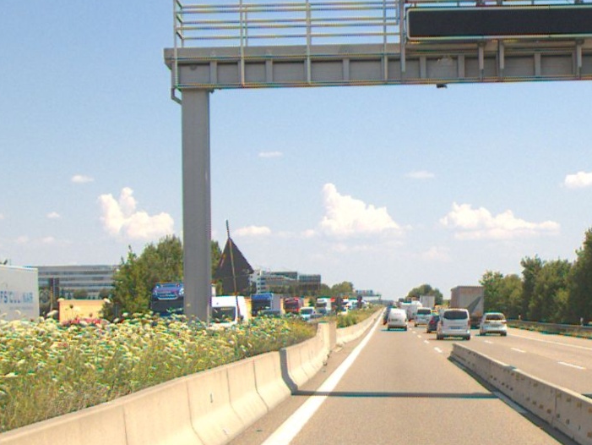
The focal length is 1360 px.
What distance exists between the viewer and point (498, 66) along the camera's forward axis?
2677 cm

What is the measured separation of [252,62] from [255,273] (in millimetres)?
12497

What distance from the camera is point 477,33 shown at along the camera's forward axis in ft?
85.9

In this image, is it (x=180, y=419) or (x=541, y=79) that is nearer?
(x=180, y=419)

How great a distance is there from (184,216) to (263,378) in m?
5.48

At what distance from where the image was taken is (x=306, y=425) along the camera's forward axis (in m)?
19.0

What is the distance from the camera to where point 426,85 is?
26822mm

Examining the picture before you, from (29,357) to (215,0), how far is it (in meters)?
14.2

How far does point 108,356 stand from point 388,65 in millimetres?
14593

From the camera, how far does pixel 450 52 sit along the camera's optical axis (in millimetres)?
26752

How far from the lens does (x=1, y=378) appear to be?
1221 centimetres

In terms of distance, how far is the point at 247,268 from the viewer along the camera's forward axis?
38.6 m

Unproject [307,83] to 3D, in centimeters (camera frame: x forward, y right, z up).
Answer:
(2692, 24, 257)

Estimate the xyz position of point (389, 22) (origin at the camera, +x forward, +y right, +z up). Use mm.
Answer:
(26812, 1834, 3704)

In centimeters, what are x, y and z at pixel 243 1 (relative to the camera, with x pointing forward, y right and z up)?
(2701, -99, 408)

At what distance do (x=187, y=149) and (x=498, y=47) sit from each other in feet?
20.9

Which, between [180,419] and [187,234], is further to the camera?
[187,234]

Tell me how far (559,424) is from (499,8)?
9.91 m

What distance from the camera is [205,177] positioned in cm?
2711

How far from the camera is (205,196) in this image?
27.1m
